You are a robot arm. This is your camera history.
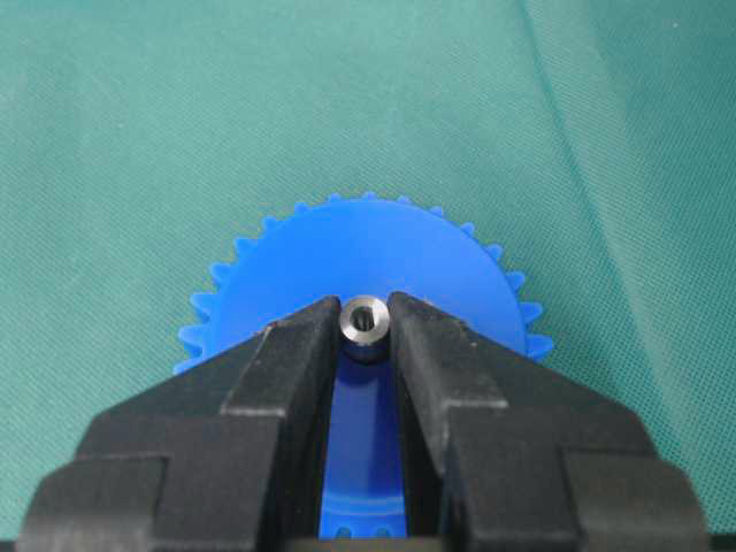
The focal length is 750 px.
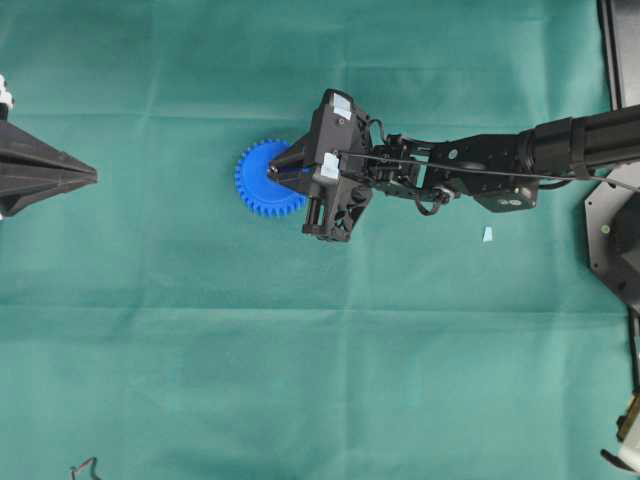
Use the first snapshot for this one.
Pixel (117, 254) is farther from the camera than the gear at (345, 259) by 28 mm.
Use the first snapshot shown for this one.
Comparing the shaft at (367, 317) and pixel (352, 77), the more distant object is pixel (352, 77).
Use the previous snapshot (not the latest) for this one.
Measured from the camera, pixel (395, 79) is 222 mm away.
